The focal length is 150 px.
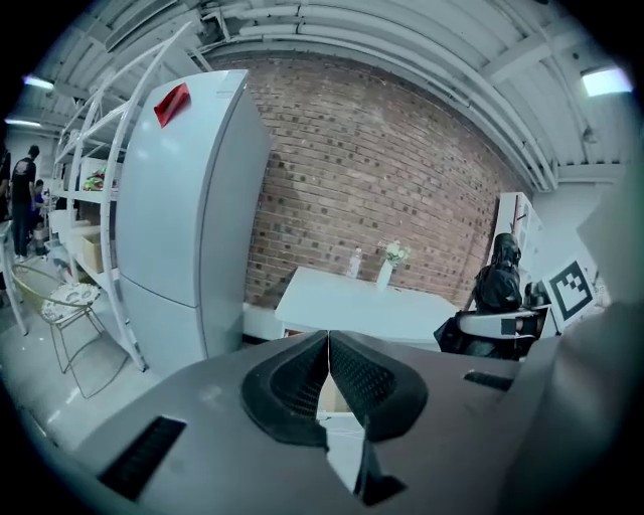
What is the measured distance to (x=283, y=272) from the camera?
100.7cm

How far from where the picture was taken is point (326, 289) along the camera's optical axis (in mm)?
754

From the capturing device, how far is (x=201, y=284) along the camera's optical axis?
1.472ft

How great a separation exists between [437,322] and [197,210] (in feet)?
3.55

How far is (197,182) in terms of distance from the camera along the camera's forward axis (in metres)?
0.33

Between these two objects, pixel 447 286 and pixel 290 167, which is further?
pixel 447 286

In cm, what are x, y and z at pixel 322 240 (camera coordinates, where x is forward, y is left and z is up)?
(98.3, 1.5, 10.5)

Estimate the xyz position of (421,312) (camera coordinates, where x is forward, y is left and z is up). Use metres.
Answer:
(0.720, -0.523, -0.302)

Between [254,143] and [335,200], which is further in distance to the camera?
[335,200]

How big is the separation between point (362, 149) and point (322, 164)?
0.29 metres

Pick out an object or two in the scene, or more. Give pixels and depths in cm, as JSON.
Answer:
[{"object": "red brick wall", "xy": [403, 170], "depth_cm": 91.3}]

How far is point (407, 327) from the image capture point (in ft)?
1.80

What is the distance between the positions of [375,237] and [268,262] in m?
0.75

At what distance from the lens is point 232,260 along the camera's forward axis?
0.69 m

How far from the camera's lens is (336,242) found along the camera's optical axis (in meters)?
0.99

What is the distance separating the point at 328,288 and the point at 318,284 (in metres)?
0.06

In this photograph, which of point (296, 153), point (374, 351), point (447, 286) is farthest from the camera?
point (447, 286)

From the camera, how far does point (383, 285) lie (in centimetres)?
91.9
